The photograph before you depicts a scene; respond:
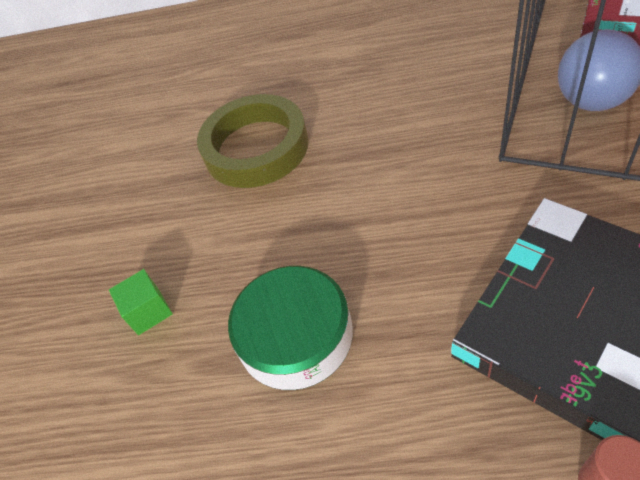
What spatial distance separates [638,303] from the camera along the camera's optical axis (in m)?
0.356

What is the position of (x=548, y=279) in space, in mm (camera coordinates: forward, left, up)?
(377, -155, -27)

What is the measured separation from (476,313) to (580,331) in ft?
0.210

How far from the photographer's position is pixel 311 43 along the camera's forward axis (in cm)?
63.0

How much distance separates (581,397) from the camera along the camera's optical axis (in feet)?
1.074

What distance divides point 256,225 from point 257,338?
0.133 meters

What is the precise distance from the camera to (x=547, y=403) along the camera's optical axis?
34.2 centimetres

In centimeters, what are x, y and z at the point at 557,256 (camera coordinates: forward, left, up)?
(38.7, -16.6, -1.2)

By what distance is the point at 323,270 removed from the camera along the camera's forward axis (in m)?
0.440

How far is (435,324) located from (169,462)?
204mm

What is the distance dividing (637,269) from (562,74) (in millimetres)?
192

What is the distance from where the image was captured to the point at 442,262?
1.400 feet

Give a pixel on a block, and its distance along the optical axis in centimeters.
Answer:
(140, 302), 41.3 centimeters

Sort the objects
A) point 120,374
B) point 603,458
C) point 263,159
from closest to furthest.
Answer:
point 603,458, point 120,374, point 263,159

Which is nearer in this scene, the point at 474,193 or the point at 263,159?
the point at 474,193

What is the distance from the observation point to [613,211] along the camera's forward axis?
16.90 inches

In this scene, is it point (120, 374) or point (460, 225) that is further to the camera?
point (460, 225)

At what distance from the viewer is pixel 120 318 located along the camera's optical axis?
1.458ft

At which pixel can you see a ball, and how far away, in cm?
(604, 70), 44.7 cm
